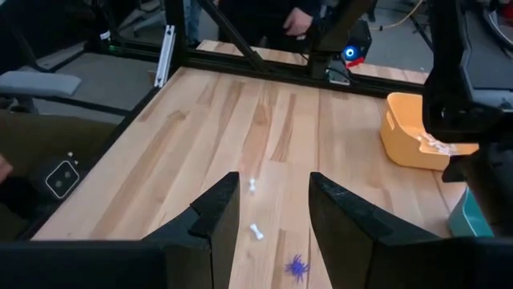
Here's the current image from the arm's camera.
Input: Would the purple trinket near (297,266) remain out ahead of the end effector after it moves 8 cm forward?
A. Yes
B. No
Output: A
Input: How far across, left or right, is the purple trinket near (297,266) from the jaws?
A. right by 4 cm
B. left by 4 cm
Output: A
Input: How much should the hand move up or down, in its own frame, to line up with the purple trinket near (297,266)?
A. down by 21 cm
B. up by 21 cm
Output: A
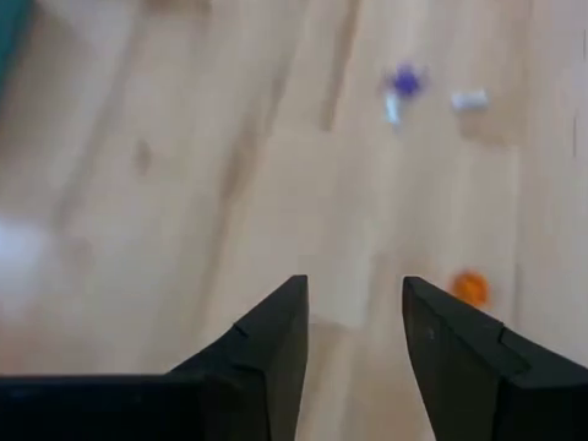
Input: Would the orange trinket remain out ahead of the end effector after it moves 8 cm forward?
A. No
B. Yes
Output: B
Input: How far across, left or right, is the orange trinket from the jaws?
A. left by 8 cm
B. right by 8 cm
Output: B
